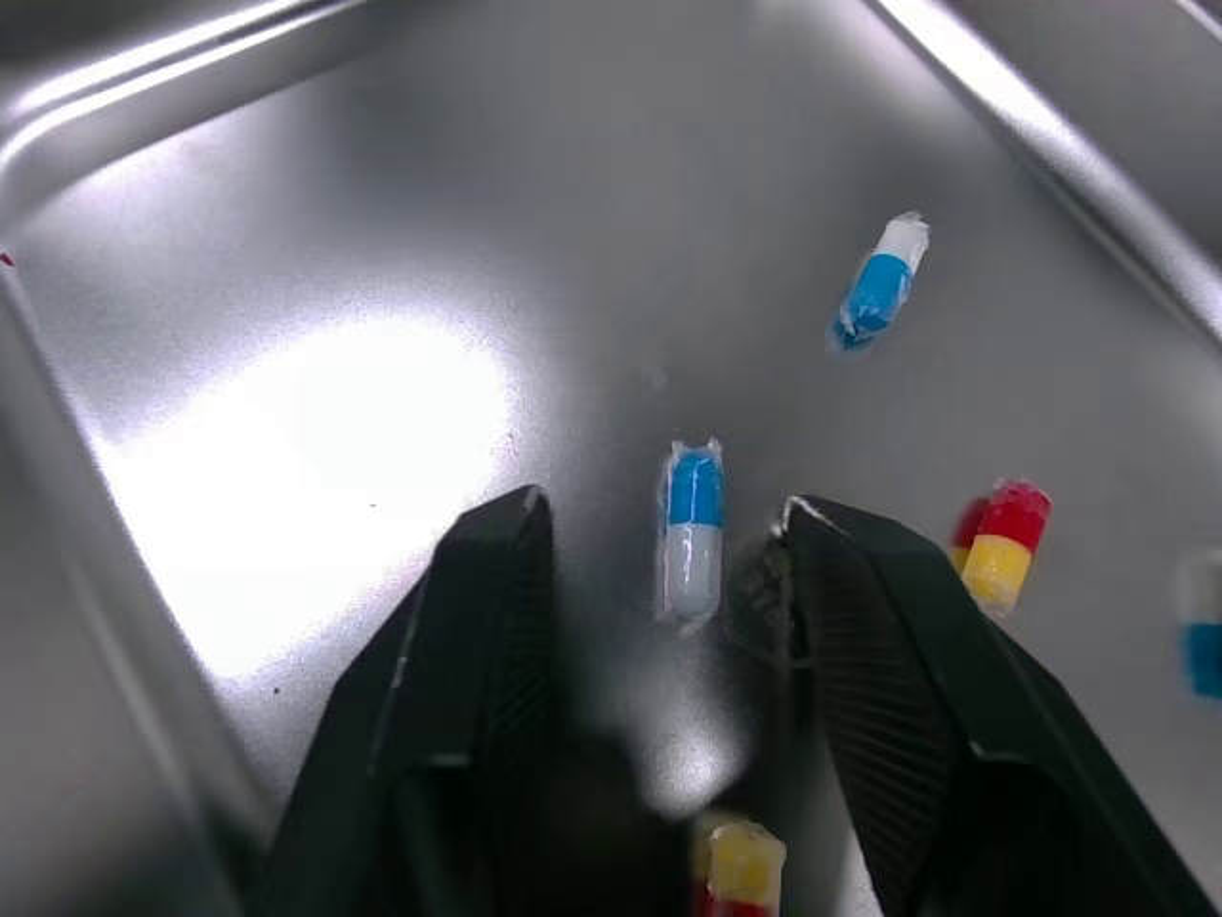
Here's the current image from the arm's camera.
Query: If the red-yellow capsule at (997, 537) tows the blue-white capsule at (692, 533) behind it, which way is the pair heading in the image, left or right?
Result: Right
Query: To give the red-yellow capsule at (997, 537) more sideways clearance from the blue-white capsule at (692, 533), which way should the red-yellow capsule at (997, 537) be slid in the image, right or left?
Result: Right
